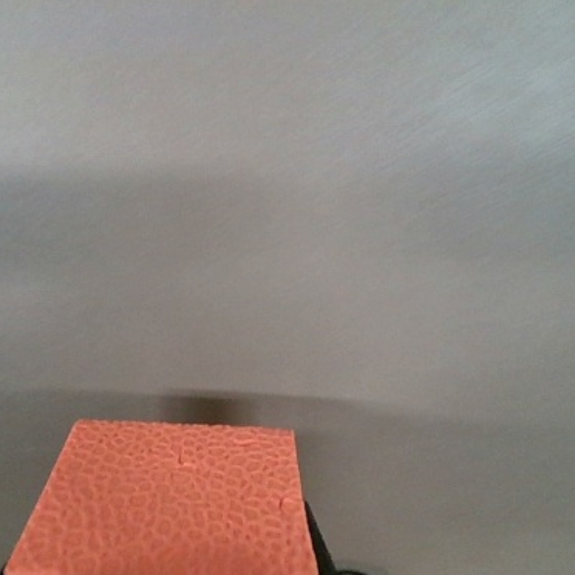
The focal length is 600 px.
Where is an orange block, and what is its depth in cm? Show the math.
Pixel: (163, 561)
Edge pixels: (16, 548), (311, 548)
Size in pixels = 311 - 16 = 295 px
True size ≈ 6.0 cm
Distance = focal length * true size / size in pixels = 600 * 6.0 / 295 = 12.2 cm
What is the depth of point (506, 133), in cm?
17.7
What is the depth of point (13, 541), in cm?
23.3
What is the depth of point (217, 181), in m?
0.190
